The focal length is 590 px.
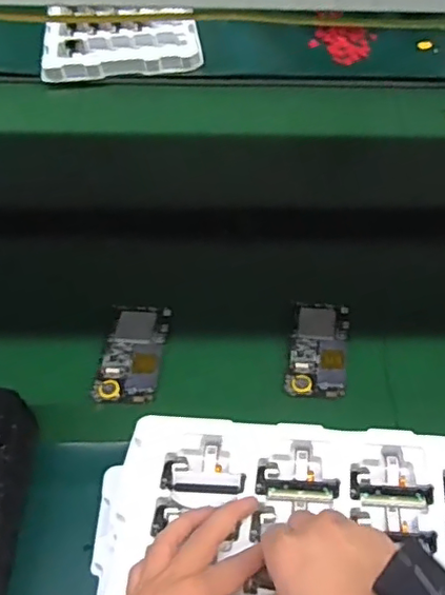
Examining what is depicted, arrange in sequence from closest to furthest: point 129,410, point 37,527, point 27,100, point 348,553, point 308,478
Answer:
point 348,553 < point 308,478 < point 37,527 < point 129,410 < point 27,100

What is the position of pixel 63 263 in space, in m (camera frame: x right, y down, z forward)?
(-0.179, -0.035, 0.728)

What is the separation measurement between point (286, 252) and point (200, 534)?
1.260ft

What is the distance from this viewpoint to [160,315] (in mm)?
690

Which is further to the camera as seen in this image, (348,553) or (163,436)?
(163,436)

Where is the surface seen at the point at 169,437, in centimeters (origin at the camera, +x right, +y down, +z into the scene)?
(-4.2, 12.1, 50.5)

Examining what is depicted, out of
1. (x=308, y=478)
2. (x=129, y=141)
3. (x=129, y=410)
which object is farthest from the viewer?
(x=129, y=141)

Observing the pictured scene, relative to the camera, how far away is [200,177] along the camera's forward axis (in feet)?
2.615

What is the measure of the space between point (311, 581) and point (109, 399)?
341 millimetres

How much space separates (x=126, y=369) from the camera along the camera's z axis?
25.60 inches

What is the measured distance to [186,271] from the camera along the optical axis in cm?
71.3

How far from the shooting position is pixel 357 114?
0.922 meters

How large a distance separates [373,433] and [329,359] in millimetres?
153

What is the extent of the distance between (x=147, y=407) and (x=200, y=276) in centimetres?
17.2

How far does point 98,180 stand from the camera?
0.844 meters

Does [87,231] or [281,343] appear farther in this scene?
[87,231]

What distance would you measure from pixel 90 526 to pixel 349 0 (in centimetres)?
46.9

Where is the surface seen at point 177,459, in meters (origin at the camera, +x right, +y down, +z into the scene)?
(-0.036, 0.137, 0.495)

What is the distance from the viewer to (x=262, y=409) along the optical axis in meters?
0.607

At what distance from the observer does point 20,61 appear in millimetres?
1020

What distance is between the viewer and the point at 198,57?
39.83 inches

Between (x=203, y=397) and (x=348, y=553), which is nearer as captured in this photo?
(x=348, y=553)

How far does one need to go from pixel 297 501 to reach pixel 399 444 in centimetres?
9.9
